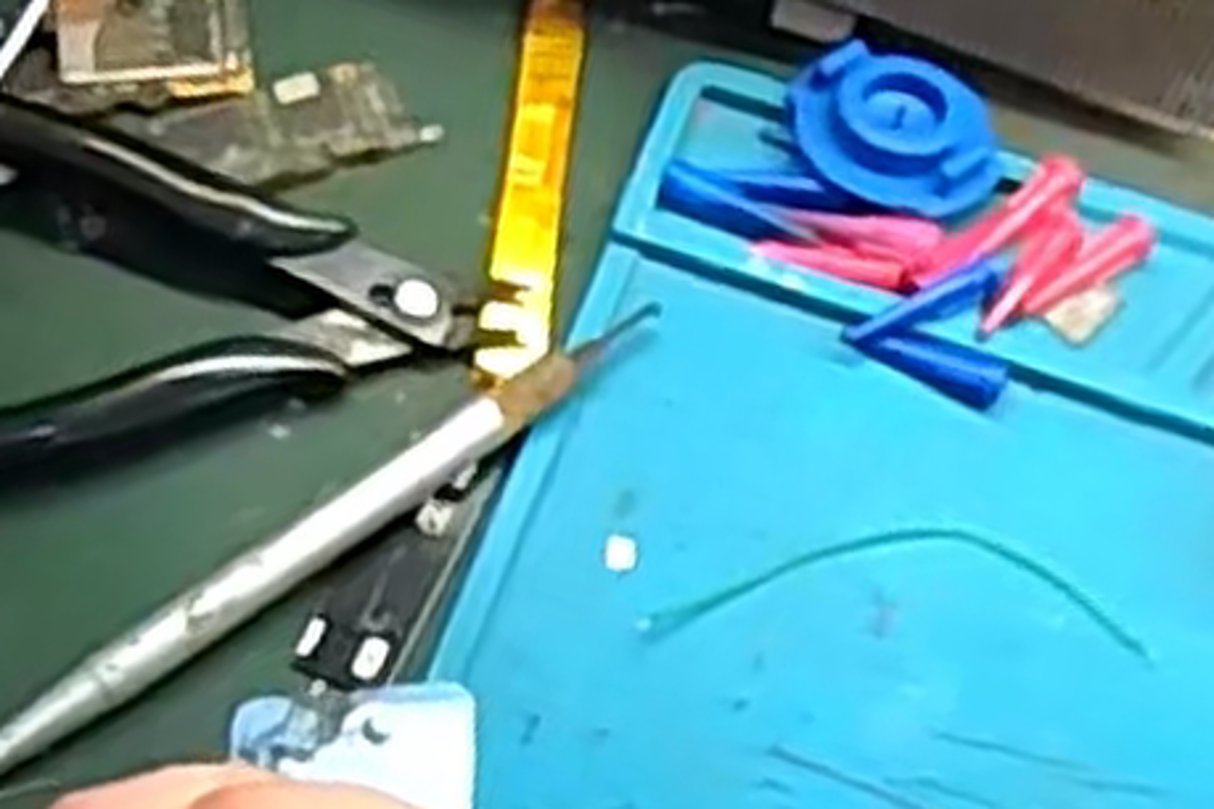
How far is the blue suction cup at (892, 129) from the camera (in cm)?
35.4
